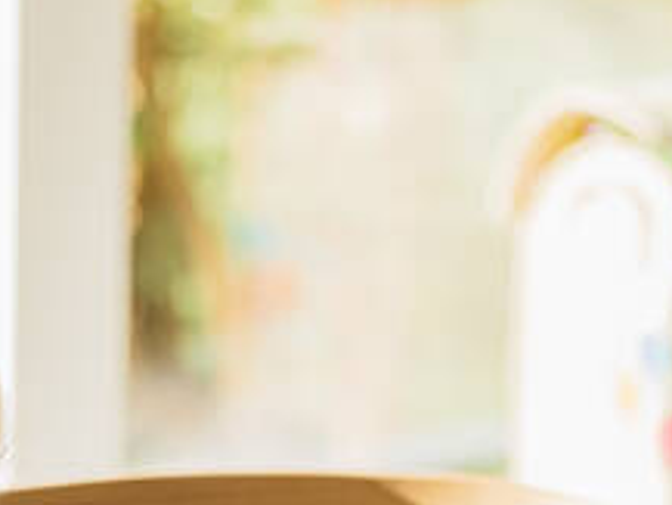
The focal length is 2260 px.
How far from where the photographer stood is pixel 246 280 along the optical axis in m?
2.31

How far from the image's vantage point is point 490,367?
8.30 ft

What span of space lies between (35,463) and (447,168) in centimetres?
62

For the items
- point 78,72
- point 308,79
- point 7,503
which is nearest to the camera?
point 7,503

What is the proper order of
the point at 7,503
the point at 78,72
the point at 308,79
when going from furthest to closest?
1. the point at 308,79
2. the point at 78,72
3. the point at 7,503

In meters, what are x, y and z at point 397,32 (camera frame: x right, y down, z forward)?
(0.06, -0.23, 2.34)

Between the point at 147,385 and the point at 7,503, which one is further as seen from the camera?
the point at 147,385

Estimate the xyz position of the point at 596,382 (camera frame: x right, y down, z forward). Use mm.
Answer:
(250, 126, 2222)

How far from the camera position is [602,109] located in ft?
7.06

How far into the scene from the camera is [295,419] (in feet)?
7.81

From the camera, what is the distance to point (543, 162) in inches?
89.1

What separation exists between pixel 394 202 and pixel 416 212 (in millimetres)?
31

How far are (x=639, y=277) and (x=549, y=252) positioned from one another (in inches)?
4.3

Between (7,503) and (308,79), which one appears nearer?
(7,503)

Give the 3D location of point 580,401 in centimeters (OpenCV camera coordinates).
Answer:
(24, 14, 224)

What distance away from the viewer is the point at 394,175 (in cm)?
239

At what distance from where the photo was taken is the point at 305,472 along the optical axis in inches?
59.6

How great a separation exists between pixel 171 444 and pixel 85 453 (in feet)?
0.79

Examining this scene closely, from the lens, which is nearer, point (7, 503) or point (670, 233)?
point (7, 503)

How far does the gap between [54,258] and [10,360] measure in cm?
10

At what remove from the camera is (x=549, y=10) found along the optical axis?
2452 millimetres

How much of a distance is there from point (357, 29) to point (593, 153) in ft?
0.93

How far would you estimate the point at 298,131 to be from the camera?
2307mm
